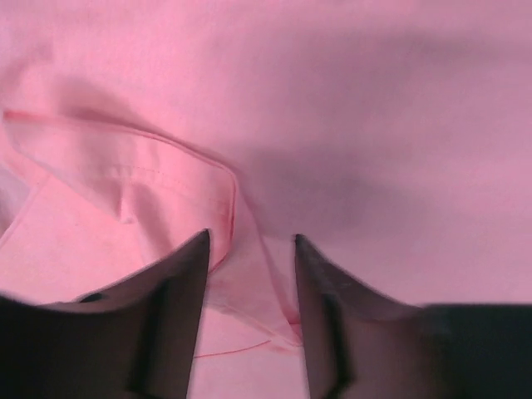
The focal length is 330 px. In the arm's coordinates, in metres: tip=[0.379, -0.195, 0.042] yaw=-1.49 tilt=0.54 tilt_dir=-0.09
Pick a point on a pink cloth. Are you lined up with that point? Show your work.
Pink cloth: at (362, 126)
Where the gripper would land: (249, 215)
Error right in the picture ≈ 0.057 m
Error up in the picture ≈ 0.048 m
Picture right, in the arm's axes = (cos(yaw), sin(yaw)) = (cos(-1.49), sin(-1.49)) = (0.081, -0.997)
Picture up, in the arm's axes = (-sin(yaw), cos(yaw)) = (0.997, 0.081)
Move = error right × picture right + error up × picture up = 0.057 × (0.081, -0.997) + 0.048 × (0.997, 0.081) = (0.052, -0.053) m
New position = tip + move = (0.379, -0.195) + (0.052, -0.053) = (0.431, -0.248) m
Length of the move = √(0.052² + (-0.053)²) = 0.074 m
Lined up (within 0.02 m)? 0.074 ≥ 0.02, so no
